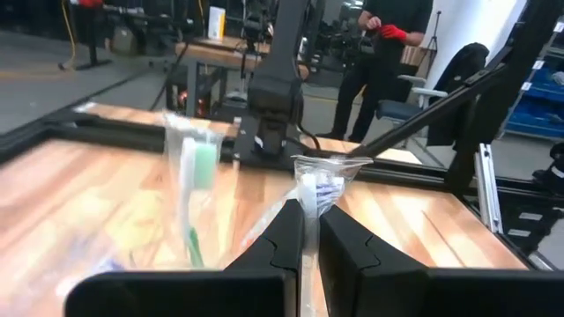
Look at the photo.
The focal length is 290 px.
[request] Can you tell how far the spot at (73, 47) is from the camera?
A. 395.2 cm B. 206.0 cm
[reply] A.
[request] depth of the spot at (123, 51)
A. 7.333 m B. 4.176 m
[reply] B.
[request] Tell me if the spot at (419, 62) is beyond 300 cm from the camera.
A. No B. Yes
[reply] B.
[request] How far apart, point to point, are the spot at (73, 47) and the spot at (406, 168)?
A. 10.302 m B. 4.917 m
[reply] B.
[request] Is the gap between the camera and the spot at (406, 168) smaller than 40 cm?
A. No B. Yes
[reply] A.
